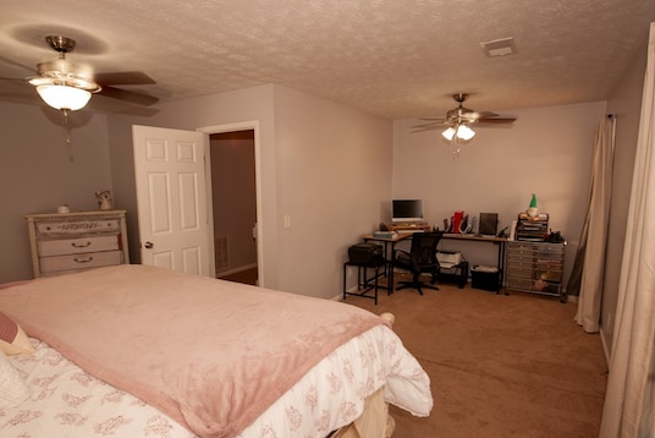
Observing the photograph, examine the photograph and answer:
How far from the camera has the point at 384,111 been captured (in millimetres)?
5083

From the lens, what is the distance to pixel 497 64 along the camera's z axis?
3046 millimetres

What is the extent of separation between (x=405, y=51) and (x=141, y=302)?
7.88 ft

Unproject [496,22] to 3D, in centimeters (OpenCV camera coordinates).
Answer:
(100, -116, 226)

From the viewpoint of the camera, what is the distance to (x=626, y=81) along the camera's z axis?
3252 millimetres

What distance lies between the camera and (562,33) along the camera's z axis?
244cm

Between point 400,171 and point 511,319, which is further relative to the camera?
point 400,171

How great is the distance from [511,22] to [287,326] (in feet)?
7.11

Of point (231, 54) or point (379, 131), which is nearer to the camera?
point (231, 54)

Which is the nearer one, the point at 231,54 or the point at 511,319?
the point at 231,54

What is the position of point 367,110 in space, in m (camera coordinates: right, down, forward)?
(0.52, -1.44, 4.98)

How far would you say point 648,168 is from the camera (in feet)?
5.00

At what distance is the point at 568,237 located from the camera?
489cm

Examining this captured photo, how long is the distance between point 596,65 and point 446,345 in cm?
266

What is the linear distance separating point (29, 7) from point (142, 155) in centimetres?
158

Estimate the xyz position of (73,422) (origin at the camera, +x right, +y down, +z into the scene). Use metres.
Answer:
(-0.69, 0.55, 0.96)

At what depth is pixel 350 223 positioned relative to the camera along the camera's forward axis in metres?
4.83

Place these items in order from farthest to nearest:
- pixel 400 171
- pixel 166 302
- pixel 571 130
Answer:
1. pixel 400 171
2. pixel 571 130
3. pixel 166 302

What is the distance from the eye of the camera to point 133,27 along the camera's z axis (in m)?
2.20

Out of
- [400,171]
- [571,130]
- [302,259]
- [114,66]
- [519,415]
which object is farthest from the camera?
[400,171]

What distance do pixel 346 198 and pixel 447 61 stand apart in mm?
2137

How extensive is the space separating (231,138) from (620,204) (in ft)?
16.4

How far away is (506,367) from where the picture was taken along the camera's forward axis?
9.75ft
